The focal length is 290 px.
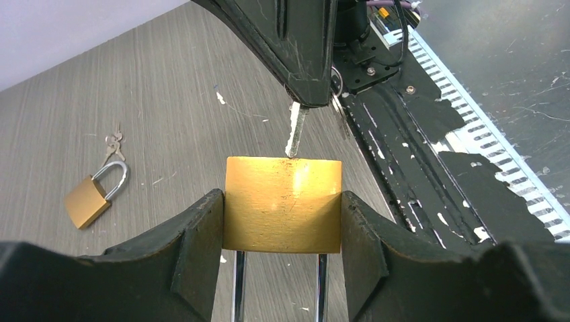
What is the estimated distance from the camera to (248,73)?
0.443m

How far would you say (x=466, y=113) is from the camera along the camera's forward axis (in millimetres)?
320

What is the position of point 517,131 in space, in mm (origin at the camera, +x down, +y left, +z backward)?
(-32, -241, -296)

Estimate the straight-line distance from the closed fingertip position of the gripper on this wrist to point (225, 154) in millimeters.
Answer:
252

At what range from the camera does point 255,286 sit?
0.996ft

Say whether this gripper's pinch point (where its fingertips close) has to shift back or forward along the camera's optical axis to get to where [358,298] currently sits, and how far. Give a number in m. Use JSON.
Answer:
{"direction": "back", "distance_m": 0.047}

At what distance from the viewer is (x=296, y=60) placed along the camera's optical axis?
0.132 m

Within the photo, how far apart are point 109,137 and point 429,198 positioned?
1.545 ft

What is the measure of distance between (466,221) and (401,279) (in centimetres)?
25.9

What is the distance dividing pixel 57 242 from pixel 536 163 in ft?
1.925

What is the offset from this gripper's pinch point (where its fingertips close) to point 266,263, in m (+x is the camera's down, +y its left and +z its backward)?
(0.091, 0.017, -0.161)

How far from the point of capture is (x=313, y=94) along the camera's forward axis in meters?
0.135

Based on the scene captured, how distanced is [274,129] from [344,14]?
0.165 meters

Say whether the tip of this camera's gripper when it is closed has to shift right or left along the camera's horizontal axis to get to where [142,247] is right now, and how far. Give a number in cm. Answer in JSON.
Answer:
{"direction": "left", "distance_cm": 3.5}

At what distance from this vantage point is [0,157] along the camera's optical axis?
52.3cm

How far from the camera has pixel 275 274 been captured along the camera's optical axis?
0.303 metres

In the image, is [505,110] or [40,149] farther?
[40,149]

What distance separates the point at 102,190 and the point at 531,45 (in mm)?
580

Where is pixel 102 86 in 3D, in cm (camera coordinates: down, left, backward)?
(-14.1, 33.6, -53.0)

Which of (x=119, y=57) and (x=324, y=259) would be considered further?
(x=119, y=57)

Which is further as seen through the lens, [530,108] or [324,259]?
[530,108]

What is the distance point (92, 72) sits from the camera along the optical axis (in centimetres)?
56.2

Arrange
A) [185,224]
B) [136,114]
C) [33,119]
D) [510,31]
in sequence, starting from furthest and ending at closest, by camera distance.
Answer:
[33,119], [136,114], [510,31], [185,224]

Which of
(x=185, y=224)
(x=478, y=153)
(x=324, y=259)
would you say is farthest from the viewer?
(x=478, y=153)

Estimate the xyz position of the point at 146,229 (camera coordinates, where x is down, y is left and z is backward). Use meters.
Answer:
(0.086, 0.178, -0.370)

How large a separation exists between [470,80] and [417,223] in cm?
18.4

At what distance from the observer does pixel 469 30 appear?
366 millimetres
